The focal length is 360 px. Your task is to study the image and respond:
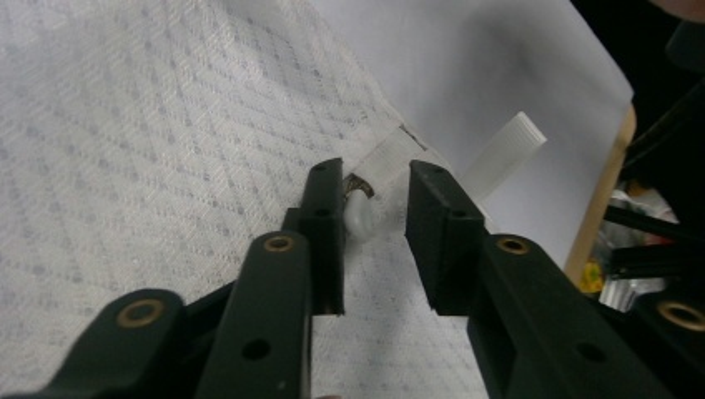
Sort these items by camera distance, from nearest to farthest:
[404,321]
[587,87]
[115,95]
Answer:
[115,95]
[404,321]
[587,87]

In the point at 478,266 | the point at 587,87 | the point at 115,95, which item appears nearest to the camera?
the point at 478,266

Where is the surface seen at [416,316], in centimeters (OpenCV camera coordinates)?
(2.1, 3.9, 12.0)

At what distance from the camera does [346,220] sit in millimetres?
110

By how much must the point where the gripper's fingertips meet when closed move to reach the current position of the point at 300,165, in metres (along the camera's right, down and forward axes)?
(-0.021, -0.006, 0.008)

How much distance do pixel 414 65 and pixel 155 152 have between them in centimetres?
11.0

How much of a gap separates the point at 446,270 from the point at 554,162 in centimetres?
14.0

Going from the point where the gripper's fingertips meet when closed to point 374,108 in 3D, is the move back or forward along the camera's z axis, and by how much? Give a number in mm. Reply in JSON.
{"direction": "forward", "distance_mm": 25}

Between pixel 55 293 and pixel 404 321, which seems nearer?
pixel 55 293

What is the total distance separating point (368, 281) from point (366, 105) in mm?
63

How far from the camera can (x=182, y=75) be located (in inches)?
4.20

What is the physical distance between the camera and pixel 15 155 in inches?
3.26

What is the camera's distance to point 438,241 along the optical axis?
0.079 m

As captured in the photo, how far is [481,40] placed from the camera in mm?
185

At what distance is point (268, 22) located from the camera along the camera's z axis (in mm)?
126

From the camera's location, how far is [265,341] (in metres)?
0.051

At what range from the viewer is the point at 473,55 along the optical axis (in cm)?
17.8

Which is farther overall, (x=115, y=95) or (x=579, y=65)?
(x=579, y=65)

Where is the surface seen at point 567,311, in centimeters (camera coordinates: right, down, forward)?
(3.4, 1.8, 5.6)

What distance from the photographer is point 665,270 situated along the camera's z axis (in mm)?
1167

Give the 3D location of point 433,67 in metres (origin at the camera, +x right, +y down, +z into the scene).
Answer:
(0.036, -0.059, 0.162)

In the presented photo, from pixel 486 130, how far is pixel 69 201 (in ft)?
0.511

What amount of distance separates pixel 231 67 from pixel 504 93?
0.437 feet

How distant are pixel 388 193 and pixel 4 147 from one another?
10.1cm

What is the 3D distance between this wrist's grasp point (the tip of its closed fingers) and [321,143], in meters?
0.024

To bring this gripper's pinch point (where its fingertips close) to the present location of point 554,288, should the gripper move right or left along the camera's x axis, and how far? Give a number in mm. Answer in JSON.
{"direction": "right", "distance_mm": 30}

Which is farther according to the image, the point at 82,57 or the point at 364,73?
the point at 364,73
